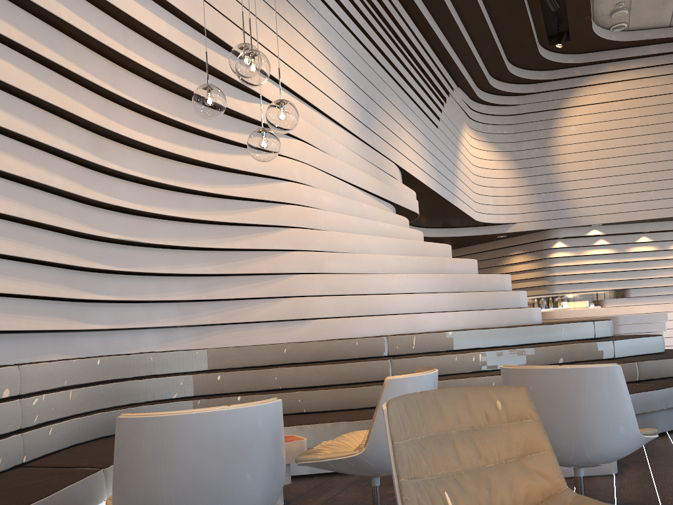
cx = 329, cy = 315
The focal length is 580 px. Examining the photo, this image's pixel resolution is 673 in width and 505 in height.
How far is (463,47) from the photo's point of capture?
30.8ft

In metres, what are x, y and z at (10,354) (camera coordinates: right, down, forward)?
(-1.70, 0.21, 3.08)

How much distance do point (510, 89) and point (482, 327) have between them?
7.81 metres

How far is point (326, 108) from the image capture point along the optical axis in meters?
5.12

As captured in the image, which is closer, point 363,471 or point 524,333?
point 363,471

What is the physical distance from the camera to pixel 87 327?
11.9 ft

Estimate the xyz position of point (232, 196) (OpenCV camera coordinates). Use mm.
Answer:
(-702, -856, 4172)

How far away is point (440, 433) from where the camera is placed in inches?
73.0

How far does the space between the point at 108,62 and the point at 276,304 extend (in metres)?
2.01

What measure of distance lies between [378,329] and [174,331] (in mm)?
1634

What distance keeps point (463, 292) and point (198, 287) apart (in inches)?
106

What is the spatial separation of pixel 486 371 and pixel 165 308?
2610mm

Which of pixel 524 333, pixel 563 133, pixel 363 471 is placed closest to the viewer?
pixel 363 471

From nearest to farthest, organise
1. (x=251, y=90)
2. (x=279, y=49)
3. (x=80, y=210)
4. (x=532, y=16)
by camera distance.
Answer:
(x=80, y=210), (x=251, y=90), (x=279, y=49), (x=532, y=16)

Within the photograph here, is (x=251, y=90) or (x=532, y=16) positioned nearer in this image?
(x=251, y=90)

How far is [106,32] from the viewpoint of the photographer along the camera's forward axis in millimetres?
2999

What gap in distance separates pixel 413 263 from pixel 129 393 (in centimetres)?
275

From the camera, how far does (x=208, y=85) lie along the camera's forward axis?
9.29ft

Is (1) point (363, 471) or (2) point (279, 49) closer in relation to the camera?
(1) point (363, 471)

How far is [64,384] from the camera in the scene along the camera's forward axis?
347 centimetres

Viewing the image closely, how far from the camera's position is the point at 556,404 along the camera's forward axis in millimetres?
2563

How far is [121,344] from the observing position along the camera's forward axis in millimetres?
3981

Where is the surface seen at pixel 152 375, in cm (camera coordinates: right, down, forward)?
(-126, 43, 411)
